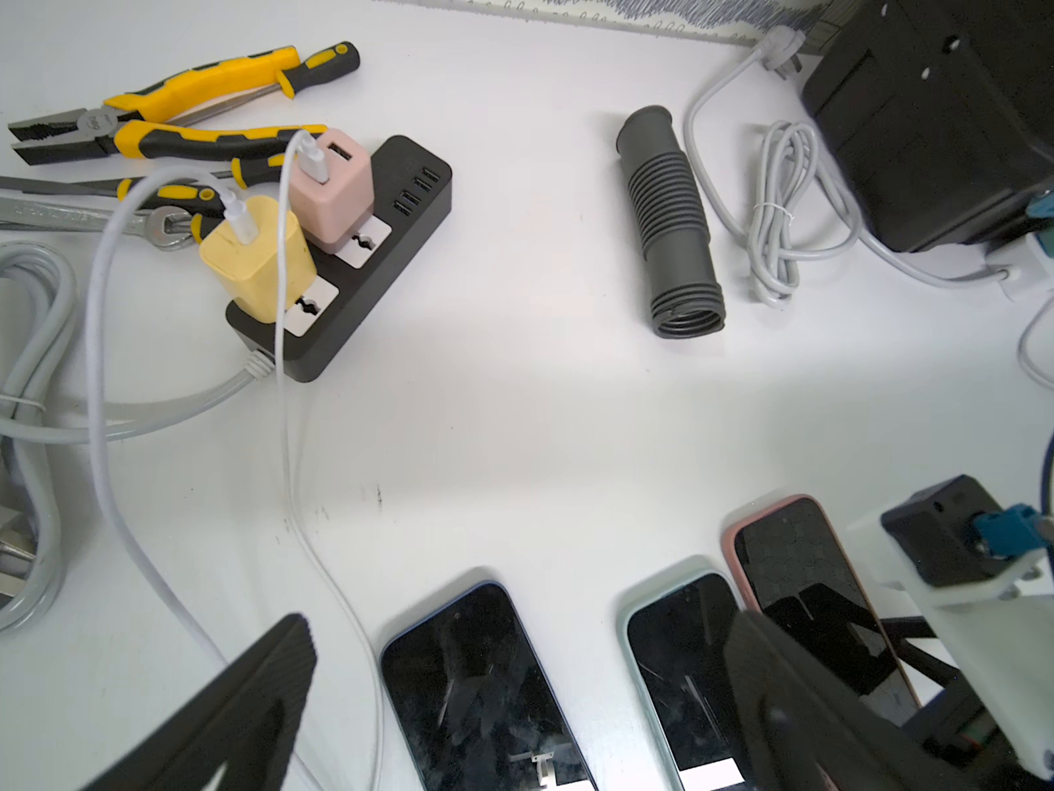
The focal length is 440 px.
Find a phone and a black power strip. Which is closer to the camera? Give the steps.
Phone: pixel (488, 737), depth ≈ 21.6 cm
Black power strip: pixel (409, 174), depth ≈ 28.4 cm
Compare the depths: 21.6 < 28.4
Closer: phone
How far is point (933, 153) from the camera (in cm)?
33.6
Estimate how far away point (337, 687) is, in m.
0.218
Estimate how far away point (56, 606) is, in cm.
20.7
